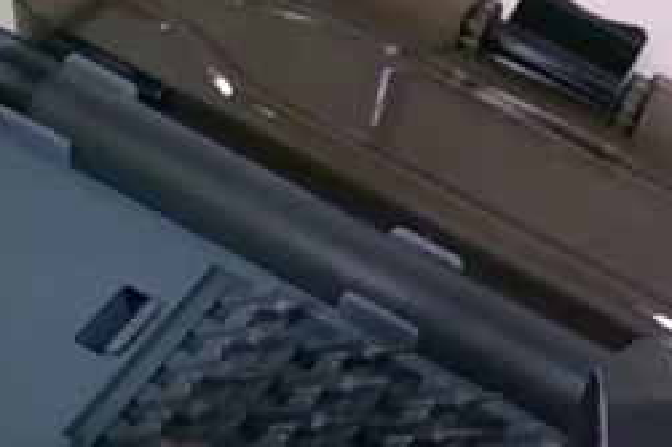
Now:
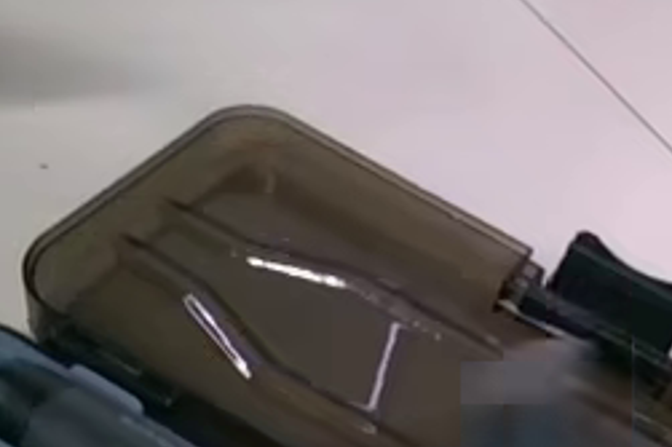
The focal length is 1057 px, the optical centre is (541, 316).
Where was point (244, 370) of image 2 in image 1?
[225, 89]
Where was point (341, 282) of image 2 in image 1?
[311, 19]
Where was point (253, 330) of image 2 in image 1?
[231, 57]
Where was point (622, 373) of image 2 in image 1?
[578, 101]
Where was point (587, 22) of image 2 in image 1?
out of view
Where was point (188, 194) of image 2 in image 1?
out of view
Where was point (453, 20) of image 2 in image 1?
out of view
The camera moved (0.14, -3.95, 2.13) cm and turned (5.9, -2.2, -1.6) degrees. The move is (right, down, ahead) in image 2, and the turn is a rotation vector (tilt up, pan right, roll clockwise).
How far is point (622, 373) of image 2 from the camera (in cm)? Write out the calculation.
In image 1: (578, 101)
Lens distortion: small
With the camera's turn undone = (578, 101) rotated by (-5.9, 2.2, 1.6) degrees = (622, 214)
Shift in y = 214 - 373 = -159 px
Pixels from centre = 214 - 316 = -102 px
Depth = (focal length × move down - pixels from centre × move ahead) / shift = (1057 × (-3.95) - (-102) × 2.13) / (-159) = (-4175.15 - (-217.26)) / (-159) = -3957.89 / (-159) = 24.9 cm
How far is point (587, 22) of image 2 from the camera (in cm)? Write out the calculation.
In image 1: out of view, so can't triangulate
Depth by eye ≈ 36.6 cm
